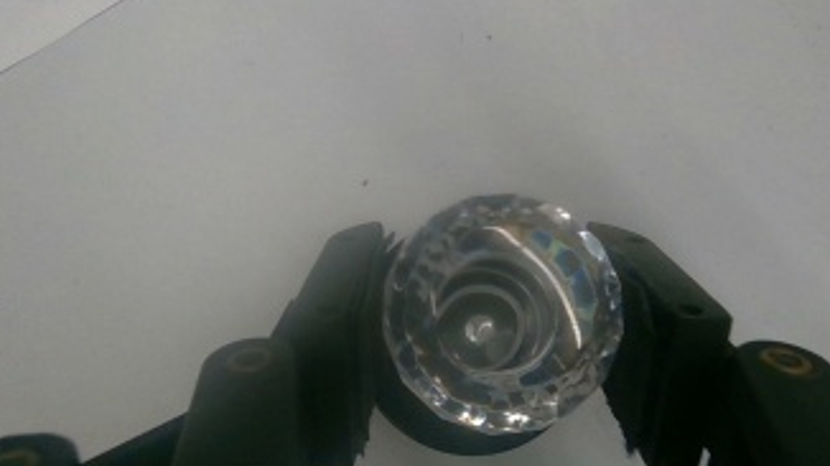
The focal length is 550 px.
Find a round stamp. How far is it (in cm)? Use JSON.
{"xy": [500, 317], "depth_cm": 9.2}
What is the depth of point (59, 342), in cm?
14.2
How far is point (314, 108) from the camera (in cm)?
15.9
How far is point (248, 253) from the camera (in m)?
0.149
